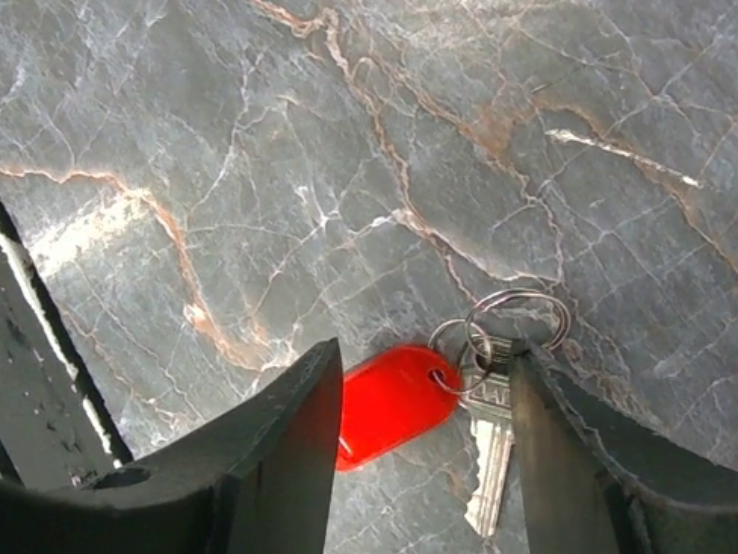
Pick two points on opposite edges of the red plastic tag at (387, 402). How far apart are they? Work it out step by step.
True size ≈ 2.1 cm
Edges: (367, 362), (406, 439)
Apparent size = √((406 − 367)² + (439 − 362)²) = 86 px
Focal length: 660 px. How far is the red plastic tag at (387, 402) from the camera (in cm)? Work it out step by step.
Distance from the camera = focal length × true size / apparent size = 660 × 2.1 / 86 = 16.1 cm
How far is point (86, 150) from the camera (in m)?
0.173
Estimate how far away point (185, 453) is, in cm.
8.5
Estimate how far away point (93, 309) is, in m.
0.184
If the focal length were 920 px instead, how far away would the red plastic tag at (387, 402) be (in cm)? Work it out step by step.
Distance from the camera = focal length × true size / apparent size = 920 × 2.1 / 86 = 22.5 cm
